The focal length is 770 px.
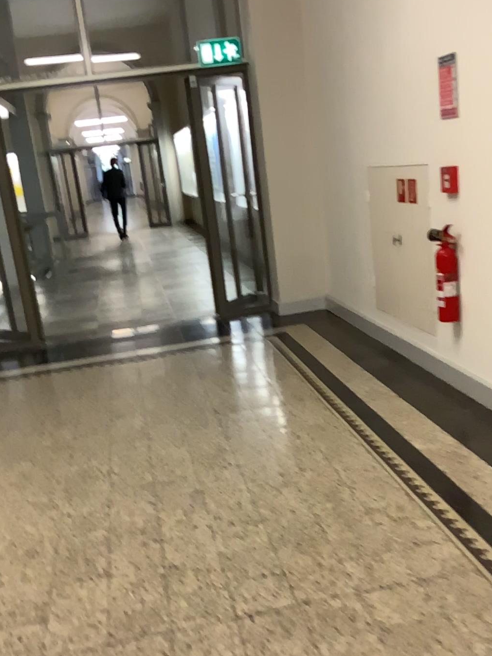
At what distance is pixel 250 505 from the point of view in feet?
10.4

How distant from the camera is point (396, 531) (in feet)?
9.18

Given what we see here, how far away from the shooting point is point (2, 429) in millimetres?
4596

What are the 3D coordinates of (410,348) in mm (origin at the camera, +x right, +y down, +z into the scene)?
(1063, 136, 4983)

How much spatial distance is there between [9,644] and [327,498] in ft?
4.43

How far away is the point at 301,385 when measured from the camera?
15.7ft

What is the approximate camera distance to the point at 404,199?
4.72 metres

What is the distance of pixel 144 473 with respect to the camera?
144 inches

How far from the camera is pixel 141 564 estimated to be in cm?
278

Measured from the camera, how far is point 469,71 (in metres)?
3.66

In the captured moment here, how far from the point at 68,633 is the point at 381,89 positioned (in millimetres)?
3676

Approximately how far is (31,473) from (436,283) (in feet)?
7.99

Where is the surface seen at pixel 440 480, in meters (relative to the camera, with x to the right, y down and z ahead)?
(0.81, 0.63, 3.19)

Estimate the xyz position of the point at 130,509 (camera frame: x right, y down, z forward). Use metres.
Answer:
(-0.49, 0.77, 3.26)

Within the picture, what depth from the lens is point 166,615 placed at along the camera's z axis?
245cm
